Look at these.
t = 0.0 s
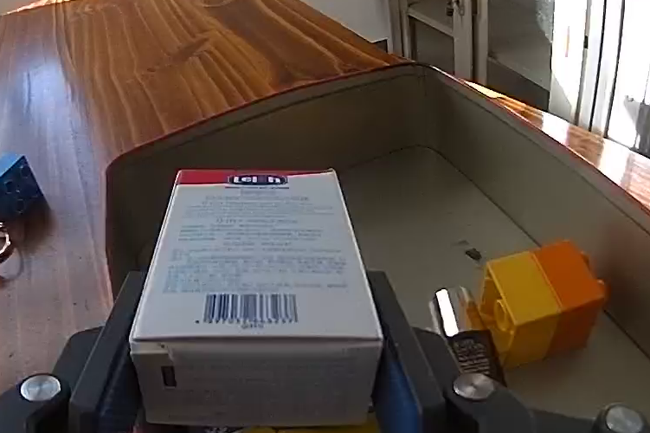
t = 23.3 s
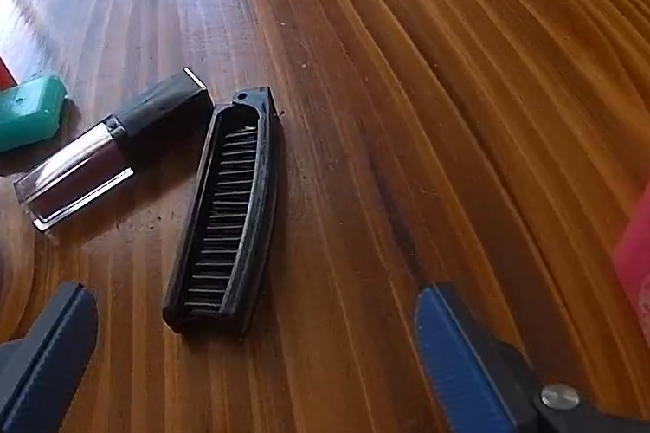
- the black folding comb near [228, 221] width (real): 1.1 inches
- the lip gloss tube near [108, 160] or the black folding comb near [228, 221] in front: The black folding comb
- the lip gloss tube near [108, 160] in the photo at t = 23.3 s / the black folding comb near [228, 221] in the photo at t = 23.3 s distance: 2.6 inches
